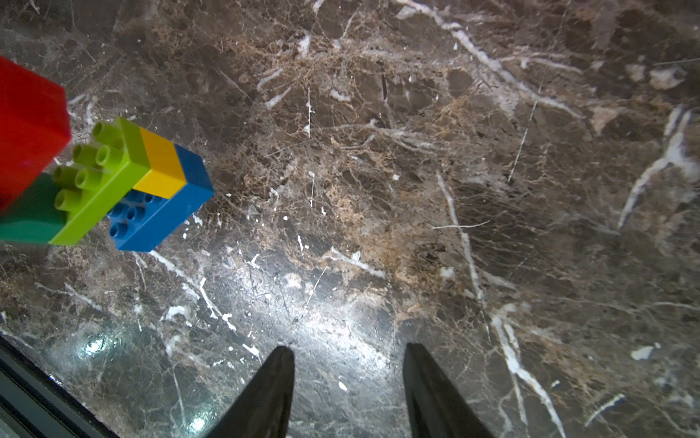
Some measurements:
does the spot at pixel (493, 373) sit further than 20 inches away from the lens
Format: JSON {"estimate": false}
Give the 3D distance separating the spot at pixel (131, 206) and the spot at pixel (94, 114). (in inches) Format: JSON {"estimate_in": 5.9}
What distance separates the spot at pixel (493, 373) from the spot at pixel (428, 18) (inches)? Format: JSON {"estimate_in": 8.8}
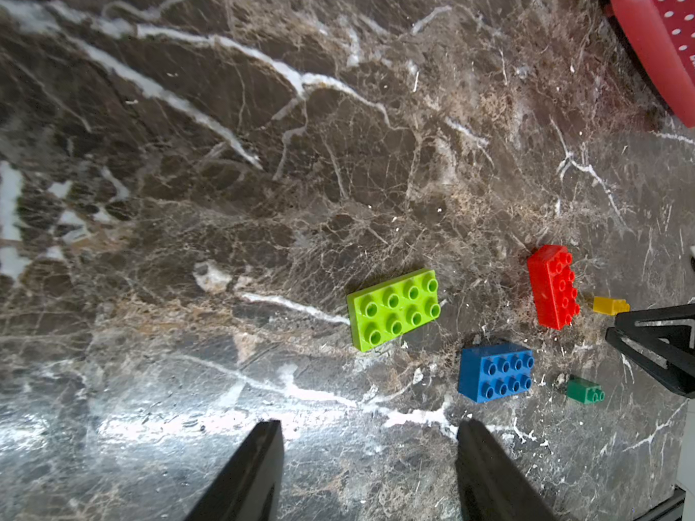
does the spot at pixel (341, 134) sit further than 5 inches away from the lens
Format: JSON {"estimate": true}
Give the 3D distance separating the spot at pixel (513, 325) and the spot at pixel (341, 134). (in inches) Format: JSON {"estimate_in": 8.5}
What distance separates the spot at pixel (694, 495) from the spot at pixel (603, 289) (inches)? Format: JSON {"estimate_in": 22.2}
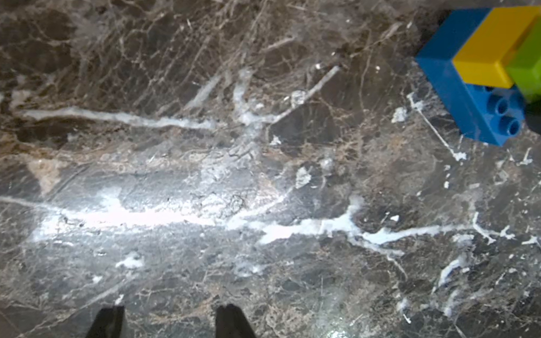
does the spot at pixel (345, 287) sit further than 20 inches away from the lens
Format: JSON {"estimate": false}
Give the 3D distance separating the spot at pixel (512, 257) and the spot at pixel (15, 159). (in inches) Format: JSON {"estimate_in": 12.8}
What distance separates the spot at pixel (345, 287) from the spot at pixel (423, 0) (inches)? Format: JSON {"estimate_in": 6.0}
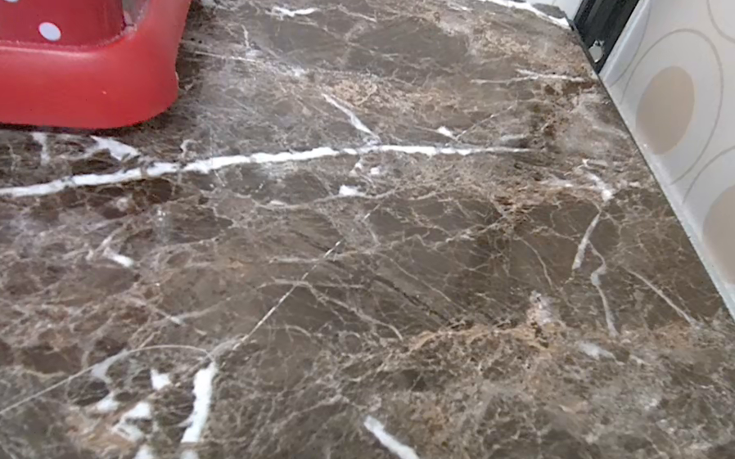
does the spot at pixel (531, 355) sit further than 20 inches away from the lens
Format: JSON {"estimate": false}
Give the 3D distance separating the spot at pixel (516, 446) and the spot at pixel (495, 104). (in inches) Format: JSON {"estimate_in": 7.6}
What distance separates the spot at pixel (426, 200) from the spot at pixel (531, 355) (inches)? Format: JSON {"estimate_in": 3.3}
